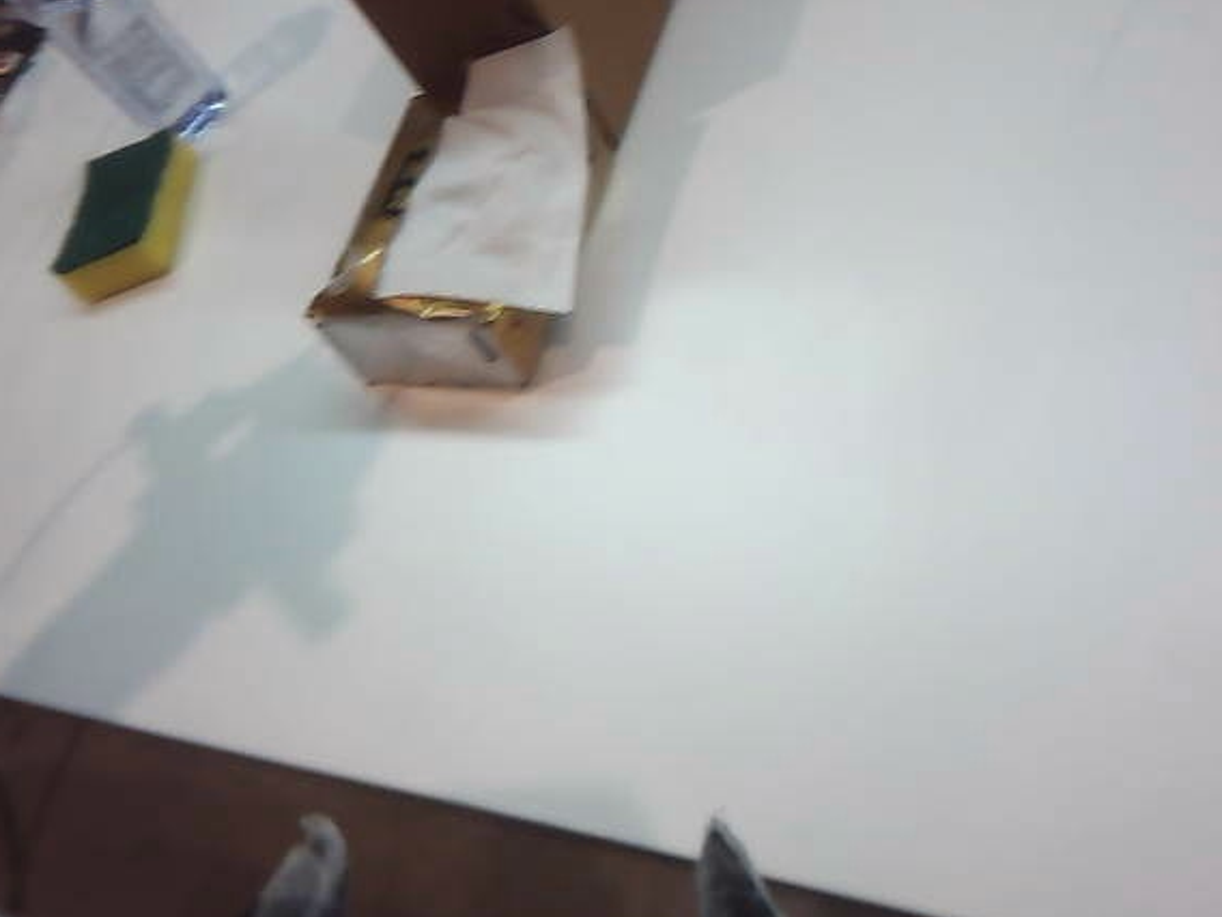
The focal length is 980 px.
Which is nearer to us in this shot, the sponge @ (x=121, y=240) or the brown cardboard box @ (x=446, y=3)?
brown cardboard box

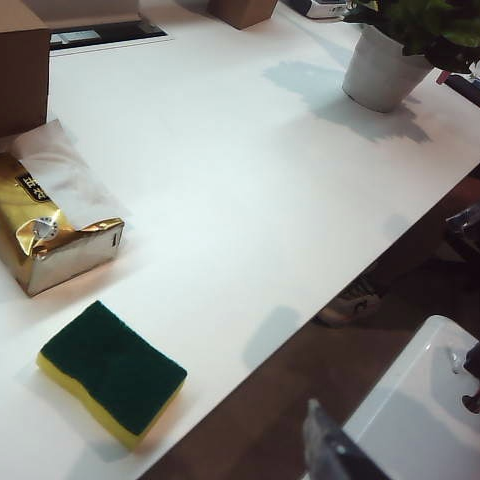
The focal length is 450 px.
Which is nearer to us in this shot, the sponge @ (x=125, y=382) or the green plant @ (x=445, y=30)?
sponge

